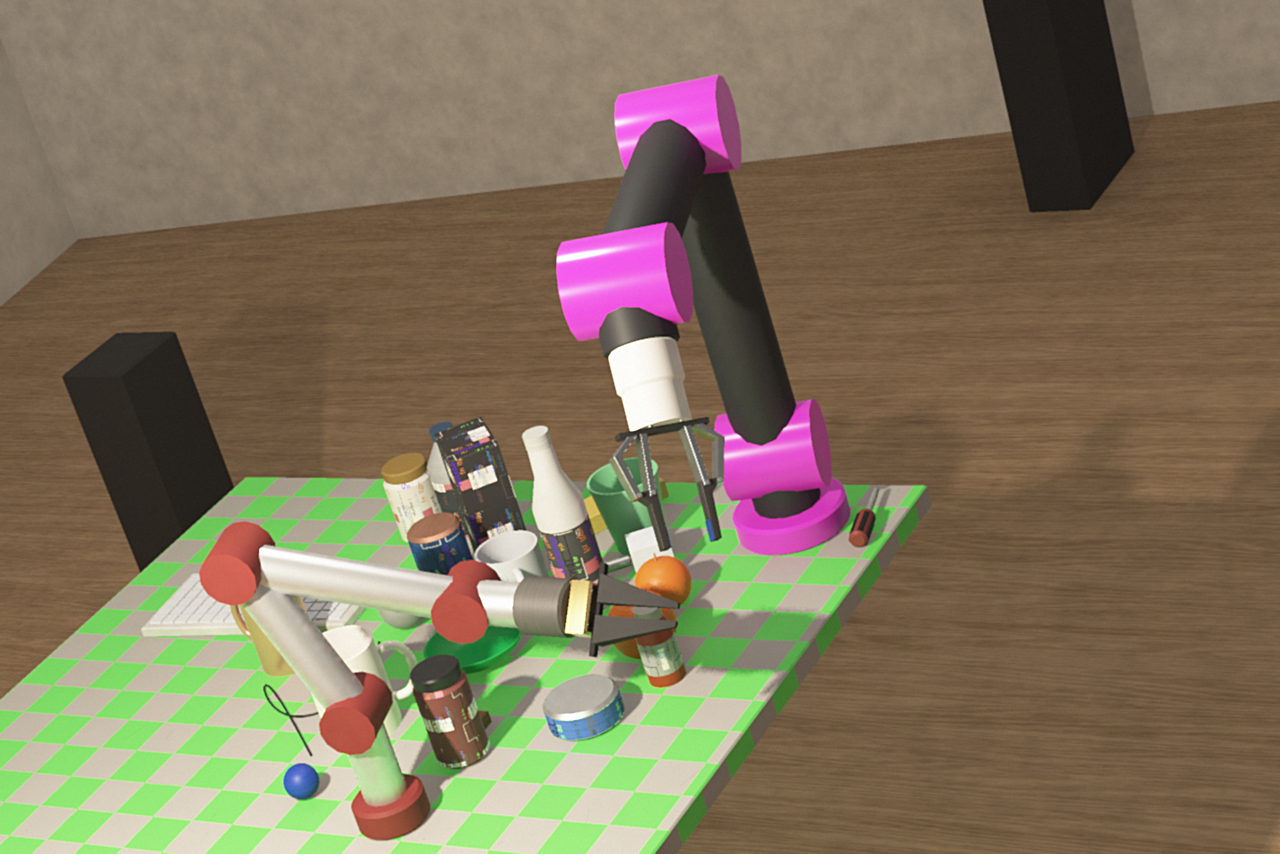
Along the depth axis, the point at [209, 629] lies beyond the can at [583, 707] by 0.5 m.
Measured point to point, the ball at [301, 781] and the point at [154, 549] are 1.5 m apart.
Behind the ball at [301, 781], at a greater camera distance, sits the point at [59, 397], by 3.3 m.
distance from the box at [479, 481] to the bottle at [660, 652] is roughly 0.4 m
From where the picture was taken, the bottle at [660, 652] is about 3.0 m away.
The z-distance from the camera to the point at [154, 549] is 4.4 m.
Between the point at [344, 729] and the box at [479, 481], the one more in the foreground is the point at [344, 729].
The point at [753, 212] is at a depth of 6.1 m.
